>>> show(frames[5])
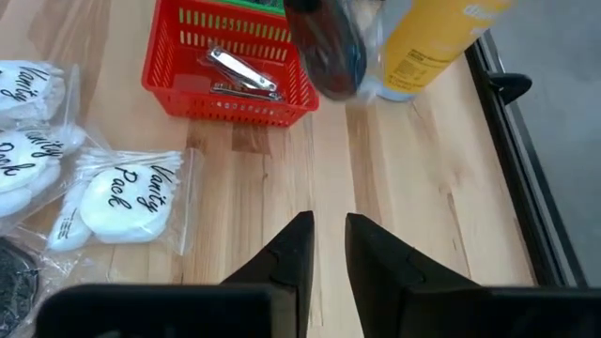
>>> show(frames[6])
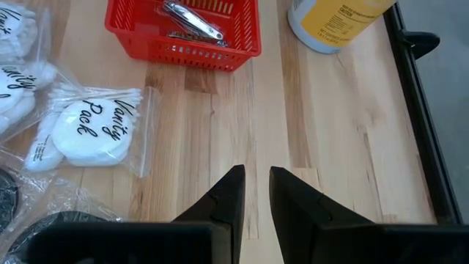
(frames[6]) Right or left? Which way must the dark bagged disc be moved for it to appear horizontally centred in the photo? right
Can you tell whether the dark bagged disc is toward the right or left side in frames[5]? left
